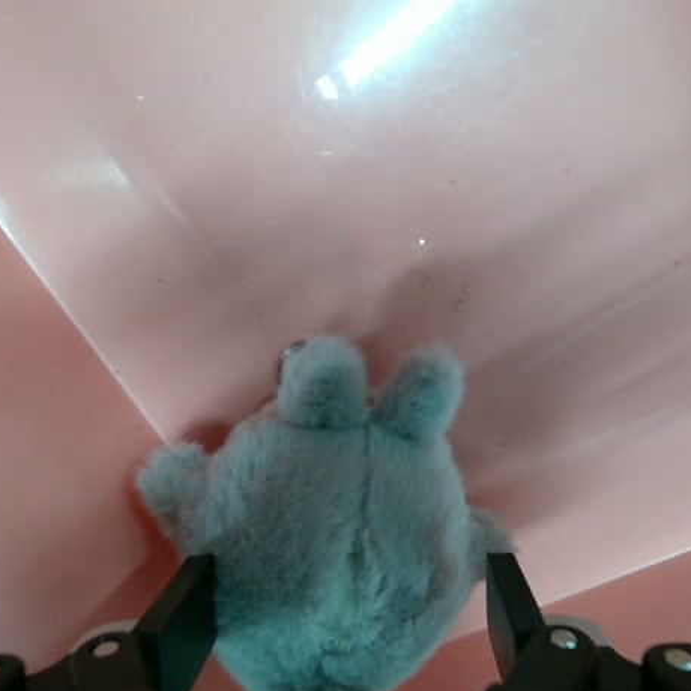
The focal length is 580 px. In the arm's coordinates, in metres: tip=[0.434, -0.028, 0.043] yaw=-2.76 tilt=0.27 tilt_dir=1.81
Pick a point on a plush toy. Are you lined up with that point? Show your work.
Plush toy: pixel (341, 529)
Going straight down, the gripper lands at: (351, 574)
Gap right in the picture ≈ 0.000 m
Gap up in the picture ≈ 0.024 m
Picture right, in the arm's axes = (cos(yaw), sin(yaw)) = (cos(-2.76), sin(-2.76)) = (-0.928, -0.372)
Picture up, in the arm's axes = (-sin(yaw), cos(yaw)) = (0.372, -0.928)
Move = gap right × picture right + gap up × picture up = 0.000 × (-0.928, -0.372) + 0.024 × (0.372, -0.928) = (0.009, -0.022) m
Target = tip + move = (0.434, -0.028) + (0.009, -0.022) = (0.443, -0.050) m
Length of the move = √(0.009² + (-0.022)²) = 0.024 m
Lined up (within 0.02 m)? 0.024 ≥ 0.02, so no
